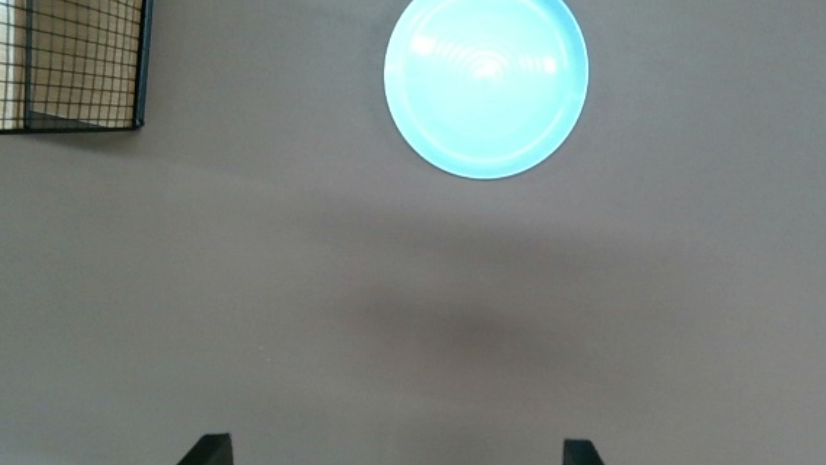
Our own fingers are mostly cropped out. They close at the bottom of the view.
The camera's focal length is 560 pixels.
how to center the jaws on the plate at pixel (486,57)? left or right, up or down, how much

57 mm right, then 195 mm up

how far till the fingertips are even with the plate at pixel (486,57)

381 mm

